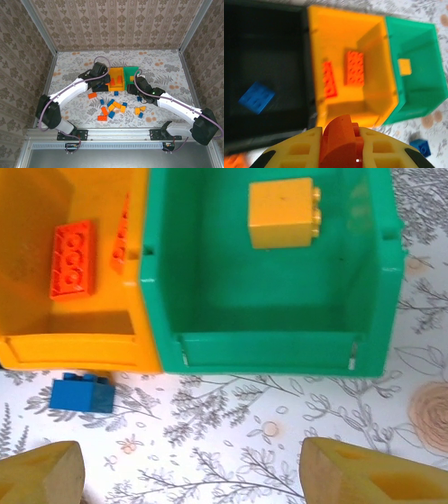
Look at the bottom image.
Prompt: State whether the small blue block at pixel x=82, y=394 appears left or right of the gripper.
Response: left

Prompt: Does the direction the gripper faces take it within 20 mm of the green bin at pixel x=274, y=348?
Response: no

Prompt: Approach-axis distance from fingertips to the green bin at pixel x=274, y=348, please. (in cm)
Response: 9.4 cm

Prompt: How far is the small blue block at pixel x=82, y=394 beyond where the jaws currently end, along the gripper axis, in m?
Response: 0.116 m

